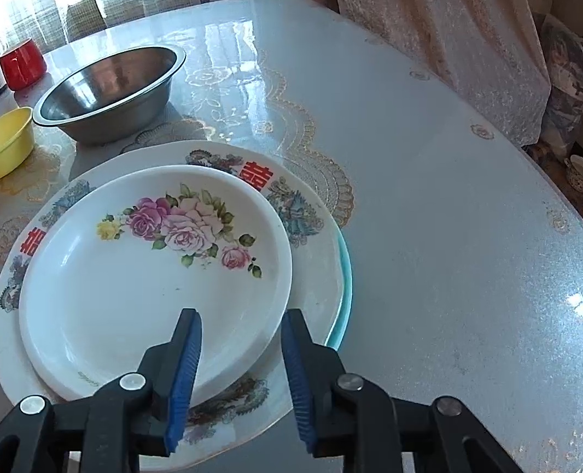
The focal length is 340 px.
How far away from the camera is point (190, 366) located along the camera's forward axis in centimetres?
9.2

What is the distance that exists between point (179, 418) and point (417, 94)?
0.370 meters

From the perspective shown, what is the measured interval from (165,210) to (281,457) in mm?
163

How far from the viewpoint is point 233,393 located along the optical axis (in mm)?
124

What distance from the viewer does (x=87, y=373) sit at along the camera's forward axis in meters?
0.136

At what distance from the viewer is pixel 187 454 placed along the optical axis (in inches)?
4.05

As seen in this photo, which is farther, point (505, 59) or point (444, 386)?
point (505, 59)

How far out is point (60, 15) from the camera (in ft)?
2.266

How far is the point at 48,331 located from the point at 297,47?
1.467 feet

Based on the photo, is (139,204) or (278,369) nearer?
(278,369)

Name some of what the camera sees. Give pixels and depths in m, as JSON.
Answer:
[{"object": "small white rose plate", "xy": [160, 284], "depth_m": 0.176}, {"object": "teal plate", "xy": [347, 279], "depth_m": 0.158}]

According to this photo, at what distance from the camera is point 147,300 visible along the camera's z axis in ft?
0.556

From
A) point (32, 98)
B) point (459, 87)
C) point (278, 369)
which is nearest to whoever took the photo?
point (278, 369)

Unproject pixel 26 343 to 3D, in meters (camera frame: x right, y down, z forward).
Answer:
(-0.133, 0.057, 0.126)

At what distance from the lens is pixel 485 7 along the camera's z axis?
2.515 feet

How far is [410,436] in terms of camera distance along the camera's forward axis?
0.220ft

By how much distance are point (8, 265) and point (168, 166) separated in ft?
0.413

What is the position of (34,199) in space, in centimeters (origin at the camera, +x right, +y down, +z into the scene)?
(-24.0, -3.5, 24.8)
